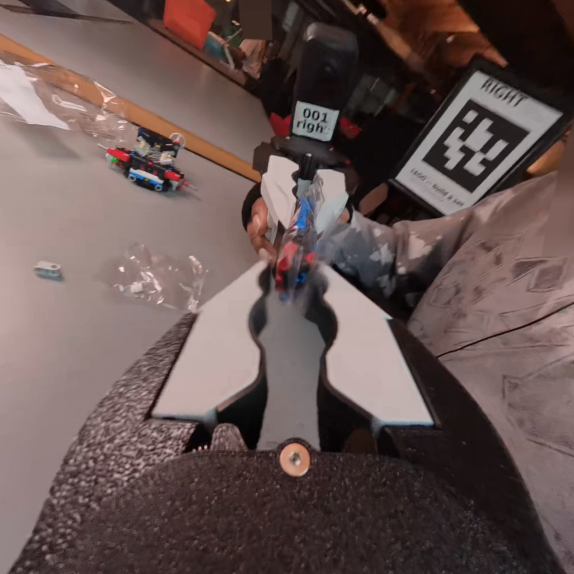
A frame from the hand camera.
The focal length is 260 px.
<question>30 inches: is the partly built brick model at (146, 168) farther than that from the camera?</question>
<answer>No.</answer>
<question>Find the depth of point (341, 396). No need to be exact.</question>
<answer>Estimated at 3 inches.</answer>
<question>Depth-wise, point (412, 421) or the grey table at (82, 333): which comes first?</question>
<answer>It looks like point (412, 421) is nearer.</answer>
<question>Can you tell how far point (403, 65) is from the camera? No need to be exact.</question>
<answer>Roughly 186 inches.</answer>
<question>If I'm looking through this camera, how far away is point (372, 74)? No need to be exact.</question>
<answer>That's 188 inches.</answer>
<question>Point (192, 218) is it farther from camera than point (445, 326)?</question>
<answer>Yes.</answer>
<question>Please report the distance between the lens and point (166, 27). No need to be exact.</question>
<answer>That's 79 inches.</answer>
